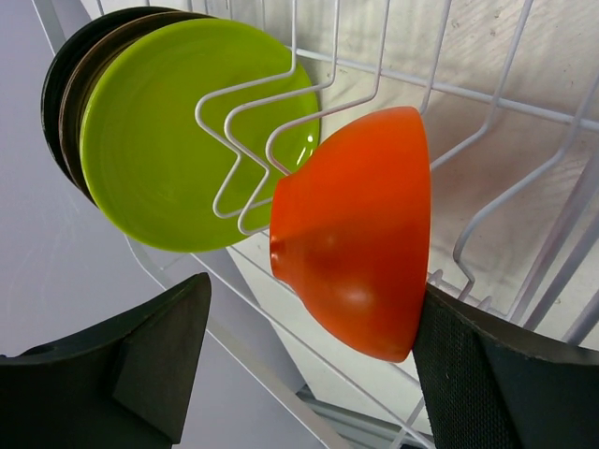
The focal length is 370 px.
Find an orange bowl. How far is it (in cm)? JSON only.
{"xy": [350, 219], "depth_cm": 12.1}
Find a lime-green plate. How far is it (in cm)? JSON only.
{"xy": [154, 168], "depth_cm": 21.2}
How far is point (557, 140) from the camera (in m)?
0.16
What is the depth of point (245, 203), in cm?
25.4
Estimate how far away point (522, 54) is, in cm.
15.7
